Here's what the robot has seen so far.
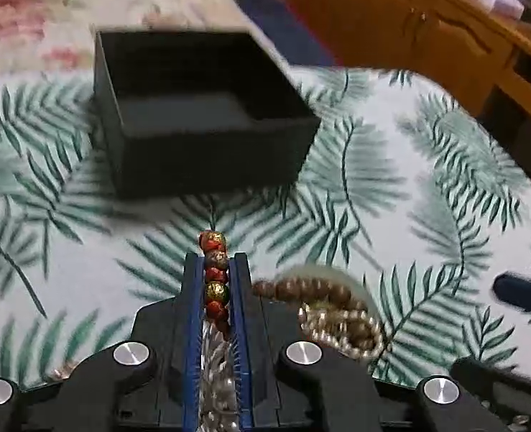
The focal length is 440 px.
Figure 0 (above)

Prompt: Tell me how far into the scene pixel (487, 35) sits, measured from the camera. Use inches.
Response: 47.3in.

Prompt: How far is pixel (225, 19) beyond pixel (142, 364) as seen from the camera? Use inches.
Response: The gap is 43.1in.

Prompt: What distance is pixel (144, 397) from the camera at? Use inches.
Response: About 2.8in from the camera.

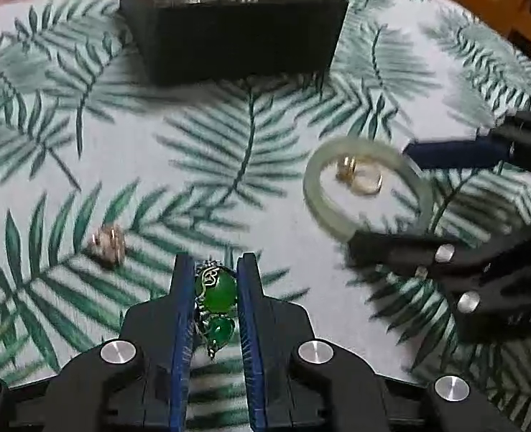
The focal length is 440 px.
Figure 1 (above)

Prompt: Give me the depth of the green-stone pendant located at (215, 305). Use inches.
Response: About 4.6in.

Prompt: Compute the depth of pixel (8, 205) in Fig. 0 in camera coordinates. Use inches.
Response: 9.2in.

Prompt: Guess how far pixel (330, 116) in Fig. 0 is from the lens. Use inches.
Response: Depth: 15.4in.

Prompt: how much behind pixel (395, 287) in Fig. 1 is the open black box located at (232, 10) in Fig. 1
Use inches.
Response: Looks like 1.4in.

